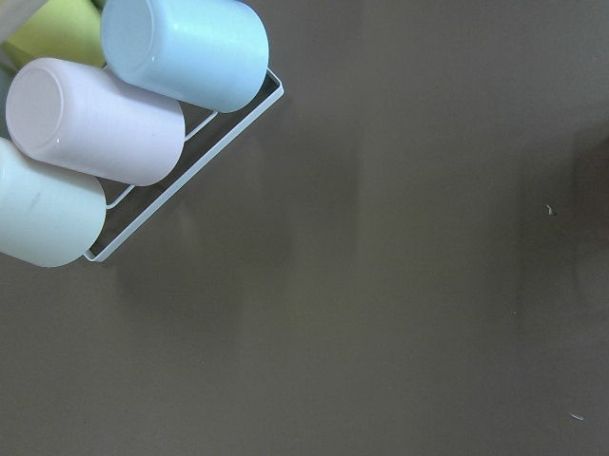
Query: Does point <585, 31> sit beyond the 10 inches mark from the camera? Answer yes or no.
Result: Yes
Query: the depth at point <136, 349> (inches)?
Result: About 15 inches
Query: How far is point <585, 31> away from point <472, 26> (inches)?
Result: About 4 inches
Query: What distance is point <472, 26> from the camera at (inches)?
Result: About 15 inches
